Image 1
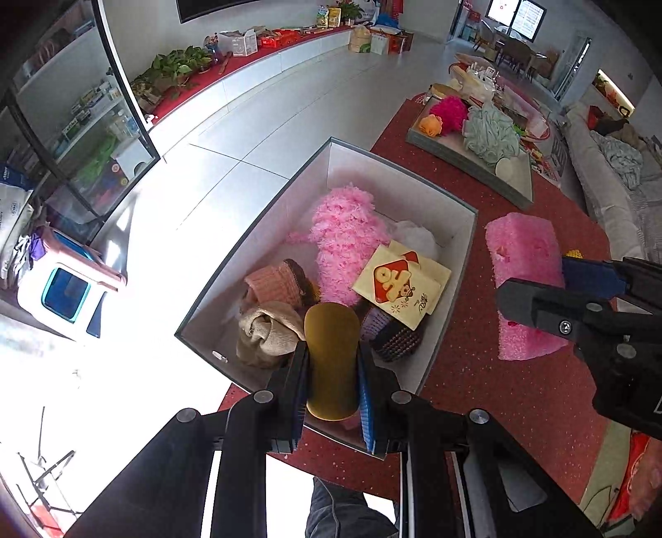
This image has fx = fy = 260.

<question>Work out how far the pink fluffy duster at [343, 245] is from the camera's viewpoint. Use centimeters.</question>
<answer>roughly 26.4cm</answer>
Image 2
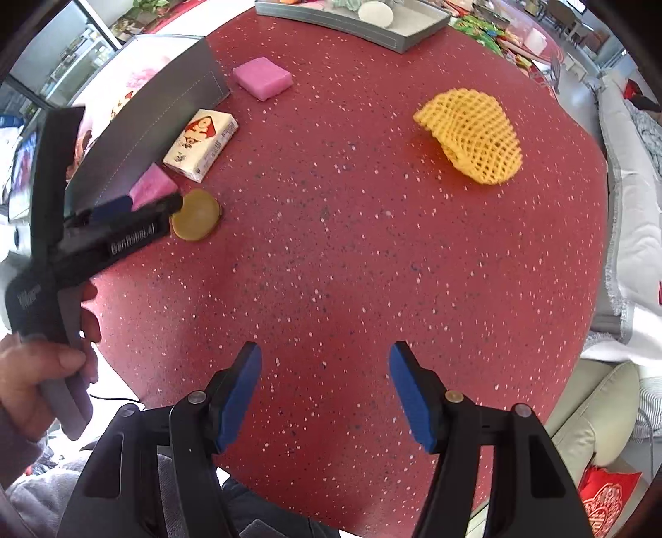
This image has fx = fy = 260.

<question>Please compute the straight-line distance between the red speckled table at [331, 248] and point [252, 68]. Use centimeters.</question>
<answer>roughly 24.1cm</answer>
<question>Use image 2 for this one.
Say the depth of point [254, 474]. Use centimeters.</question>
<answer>roughly 20.2cm</answer>
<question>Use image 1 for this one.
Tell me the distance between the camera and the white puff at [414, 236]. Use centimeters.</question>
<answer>roughly 29.0cm</answer>
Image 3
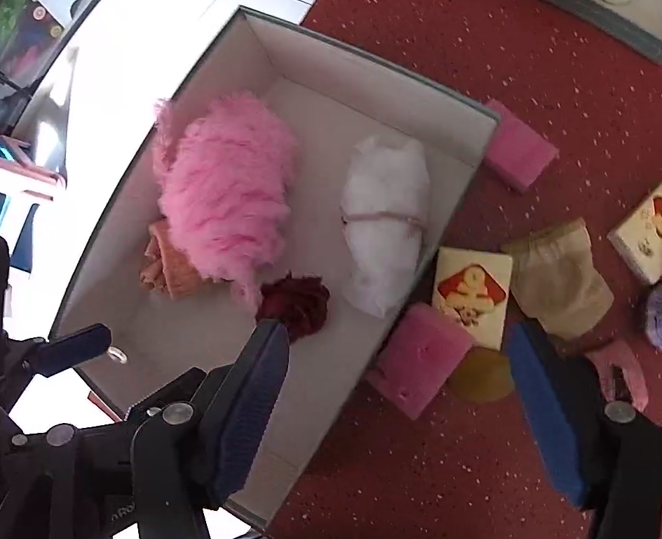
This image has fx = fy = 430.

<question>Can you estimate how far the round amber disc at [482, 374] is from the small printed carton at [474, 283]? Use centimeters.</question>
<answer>roughly 6.5cm</answer>
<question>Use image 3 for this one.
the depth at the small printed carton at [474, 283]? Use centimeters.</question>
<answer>roughly 28.2cm</answer>
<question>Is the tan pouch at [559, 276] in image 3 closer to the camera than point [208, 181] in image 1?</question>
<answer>yes</answer>
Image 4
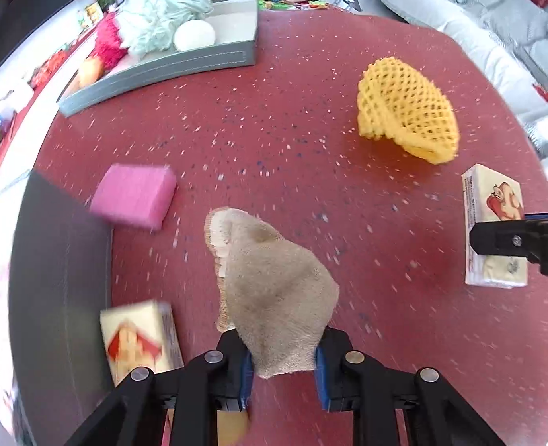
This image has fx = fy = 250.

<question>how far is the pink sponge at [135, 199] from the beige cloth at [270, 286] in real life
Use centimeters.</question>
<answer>roughly 14.4cm</answer>
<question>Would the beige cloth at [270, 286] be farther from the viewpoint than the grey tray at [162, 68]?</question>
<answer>no</answer>
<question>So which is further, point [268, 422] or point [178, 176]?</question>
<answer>point [178, 176]</answer>
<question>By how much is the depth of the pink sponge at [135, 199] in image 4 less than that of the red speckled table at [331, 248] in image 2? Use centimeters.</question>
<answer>4.6cm</answer>
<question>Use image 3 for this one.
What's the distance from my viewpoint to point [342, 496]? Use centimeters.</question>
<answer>roughly 31.2cm</answer>
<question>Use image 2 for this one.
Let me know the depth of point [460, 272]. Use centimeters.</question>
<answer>roughly 21.2cm</answer>
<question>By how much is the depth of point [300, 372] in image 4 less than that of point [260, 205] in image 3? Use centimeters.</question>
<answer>14.3cm</answer>
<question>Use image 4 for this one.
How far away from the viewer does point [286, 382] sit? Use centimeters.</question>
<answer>roughly 13.6cm</answer>
